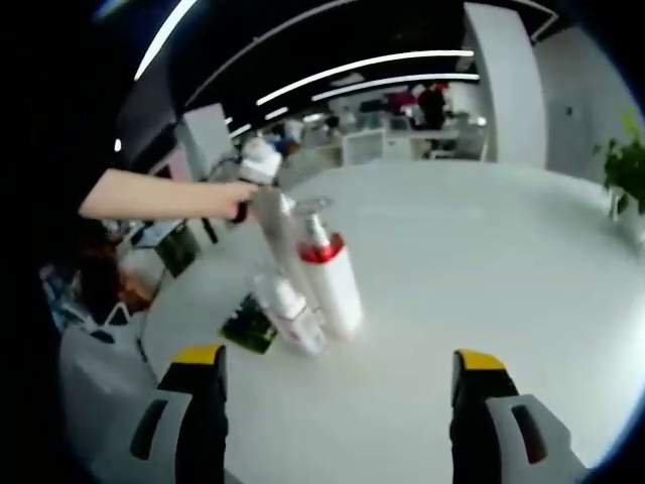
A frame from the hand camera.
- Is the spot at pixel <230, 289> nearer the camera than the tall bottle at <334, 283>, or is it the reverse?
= tall bottle at <334, 283>
